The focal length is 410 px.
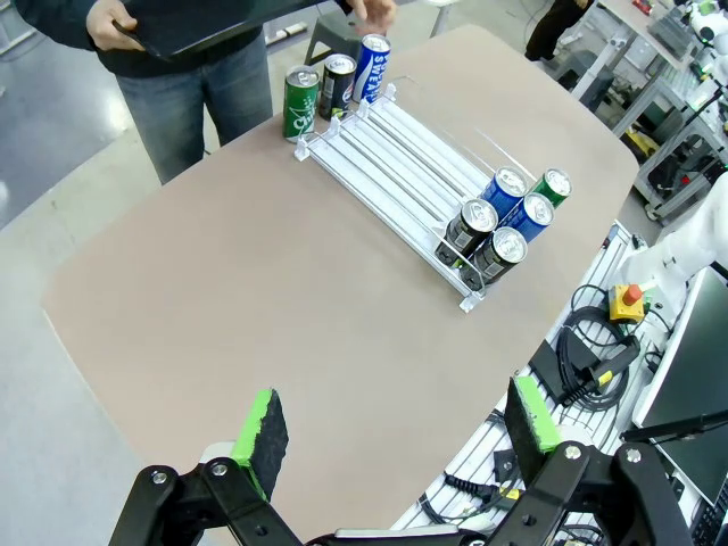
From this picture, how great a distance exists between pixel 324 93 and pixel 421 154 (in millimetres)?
200

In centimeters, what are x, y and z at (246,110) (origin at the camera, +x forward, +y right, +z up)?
(91.4, -28.4, 40.5)

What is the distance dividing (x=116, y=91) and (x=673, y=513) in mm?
2362

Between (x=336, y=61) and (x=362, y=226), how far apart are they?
27.8 centimetres

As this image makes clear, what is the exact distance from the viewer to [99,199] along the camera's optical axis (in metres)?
1.480

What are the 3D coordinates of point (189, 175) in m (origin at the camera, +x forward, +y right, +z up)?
(0.607, -0.279, 0.165)

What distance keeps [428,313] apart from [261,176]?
33.7cm

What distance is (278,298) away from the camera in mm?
563

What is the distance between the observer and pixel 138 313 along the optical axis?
51.4 centimetres

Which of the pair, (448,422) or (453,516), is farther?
(453,516)

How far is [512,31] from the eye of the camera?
2.603 meters

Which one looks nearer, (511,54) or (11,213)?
(511,54)

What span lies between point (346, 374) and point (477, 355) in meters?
0.198

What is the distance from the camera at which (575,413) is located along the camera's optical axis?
72.9cm

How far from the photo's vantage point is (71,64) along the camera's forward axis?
1.734m

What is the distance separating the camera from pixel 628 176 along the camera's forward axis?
83.7 cm

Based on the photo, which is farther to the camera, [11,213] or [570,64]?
[570,64]

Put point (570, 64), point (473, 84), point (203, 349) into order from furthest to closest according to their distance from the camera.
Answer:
point (570, 64), point (473, 84), point (203, 349)

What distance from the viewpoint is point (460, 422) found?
21.46 inches

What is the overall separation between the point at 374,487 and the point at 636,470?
0.467 m

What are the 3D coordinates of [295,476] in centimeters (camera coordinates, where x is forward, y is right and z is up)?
(47.9, -8.7, -25.2)

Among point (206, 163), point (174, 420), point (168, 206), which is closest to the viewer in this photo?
point (174, 420)

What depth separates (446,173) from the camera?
2.287ft
